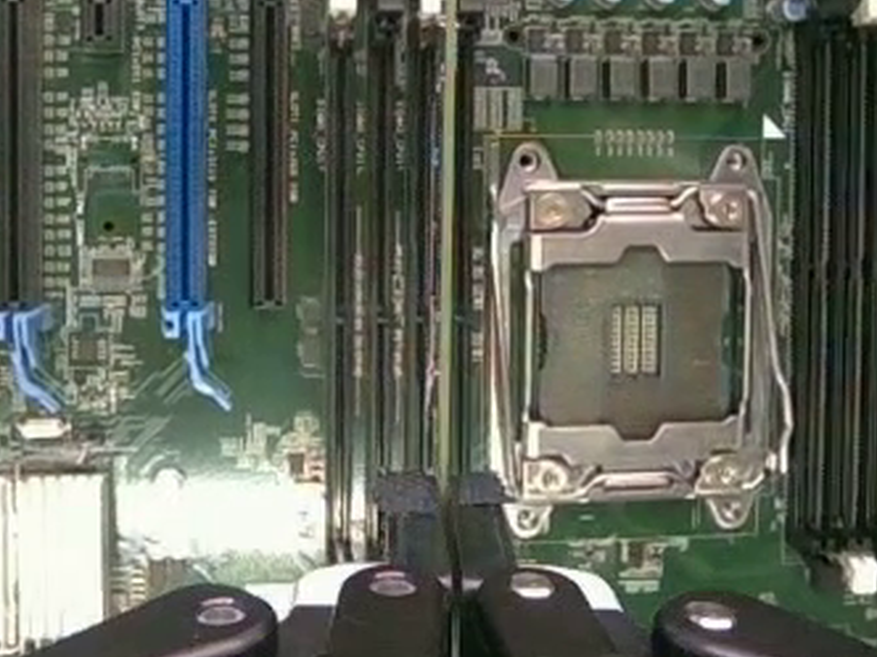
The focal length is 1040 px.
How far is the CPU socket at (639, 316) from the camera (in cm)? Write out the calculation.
Physical span ~ 8.3 cm
Edge pixels: (639, 183), (639, 497)
Span in the image = 497 - 183 = 314 px
Distance from the camera = focal length * physical span / span in the image = 1040 * 8.3 / 314 = 27.5 cm
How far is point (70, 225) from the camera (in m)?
0.264
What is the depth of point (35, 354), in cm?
25.8
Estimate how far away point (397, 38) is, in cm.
26.7
